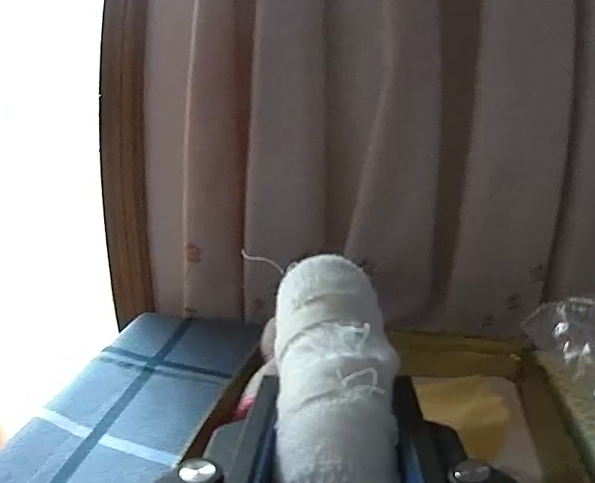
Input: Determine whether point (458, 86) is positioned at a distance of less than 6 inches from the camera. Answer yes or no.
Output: no
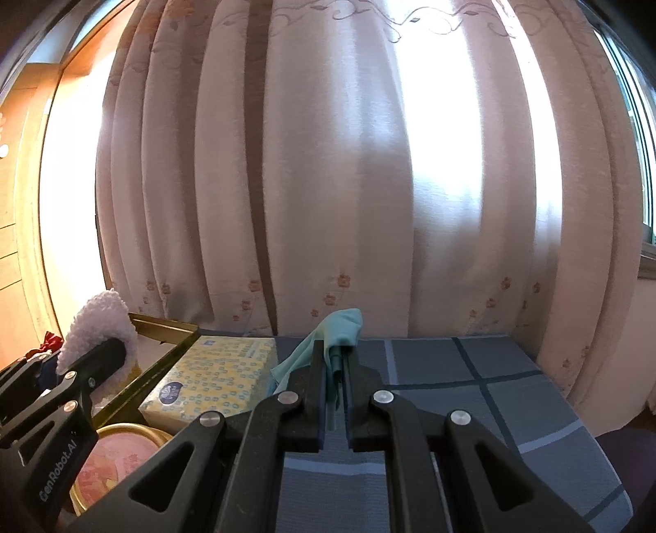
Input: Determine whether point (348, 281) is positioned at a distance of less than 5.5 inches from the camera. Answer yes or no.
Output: no
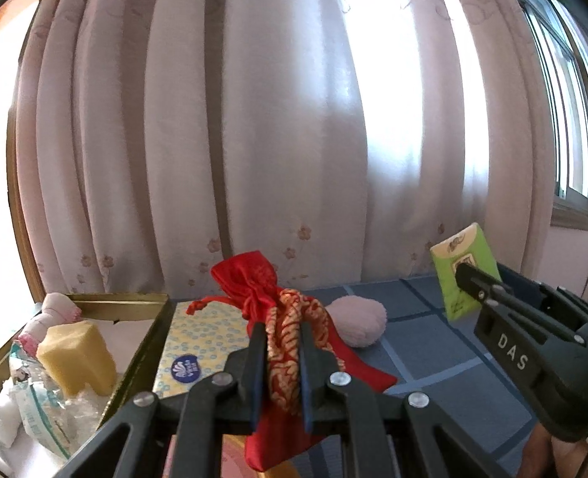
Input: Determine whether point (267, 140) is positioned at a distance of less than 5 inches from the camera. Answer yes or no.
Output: no
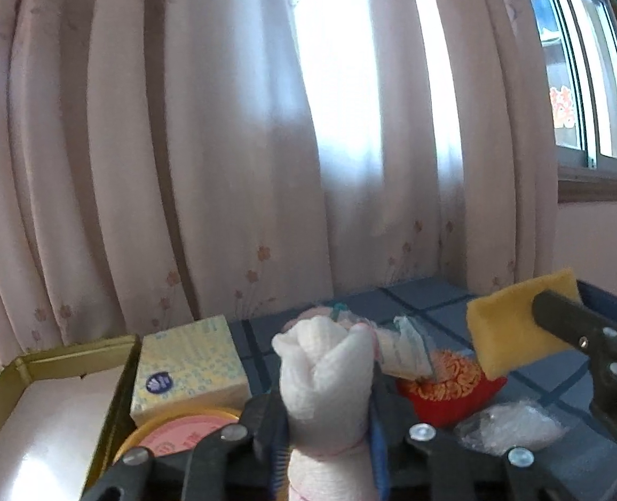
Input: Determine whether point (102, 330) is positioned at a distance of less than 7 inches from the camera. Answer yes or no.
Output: no
